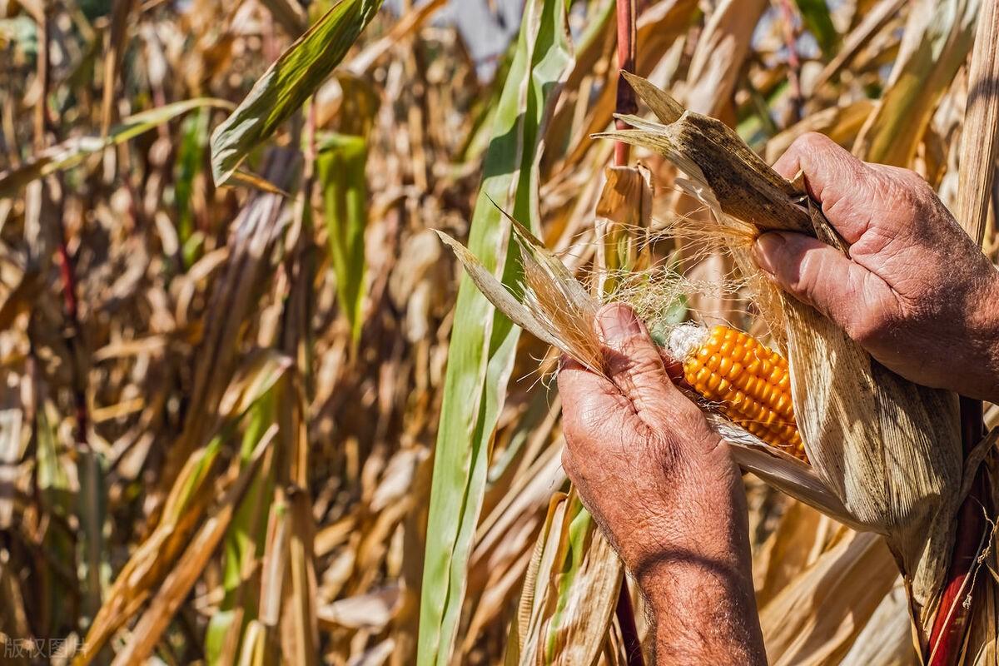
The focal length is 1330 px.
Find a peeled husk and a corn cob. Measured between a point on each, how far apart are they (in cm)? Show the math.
Peeled husk: at (829, 371), depth ≈ 62.2 cm
Corn cob: at (741, 381), depth ≈ 64.2 cm
Difference in the image plane ≈ 3.8 cm
Depth difference = 64.2 - 62.2 = 2.0 cm
Distance = √(difference in the image plane² + depth difference²) = √(3.8² + 2.0²) = 4.3 cm
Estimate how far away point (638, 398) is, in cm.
62.7
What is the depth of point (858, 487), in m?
0.629
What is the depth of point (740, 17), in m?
0.898
